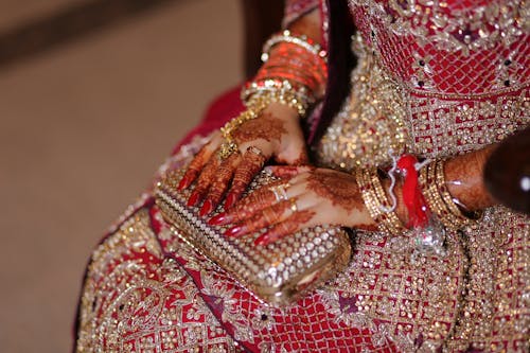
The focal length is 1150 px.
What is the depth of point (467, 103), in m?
1.111
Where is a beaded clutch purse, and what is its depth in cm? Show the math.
Position in the image: (250, 260)
Opposite edges: (157, 203), (331, 277)
Apparent span = sqrt((331 - 157)^2 + (277 - 203)^2) = 189 px
Actual span: about 17.3 cm
Depth = focal length * actual span / apparent span = 1150 * 17.3 / 189 = 105.3 cm
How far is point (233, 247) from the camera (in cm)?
106.8
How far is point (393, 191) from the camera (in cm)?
109.2
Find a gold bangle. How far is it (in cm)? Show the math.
Position in the image: (441, 196)
Opposite edges: (426, 166), (457, 229)
Apparent span = sqrt((457 - 426)^2 + (229 - 166)^2) = 70 px
Actual span: about 6.5 cm
Depth = focal length * actual span / apparent span = 1150 * 6.5 / 70 = 106.8 cm
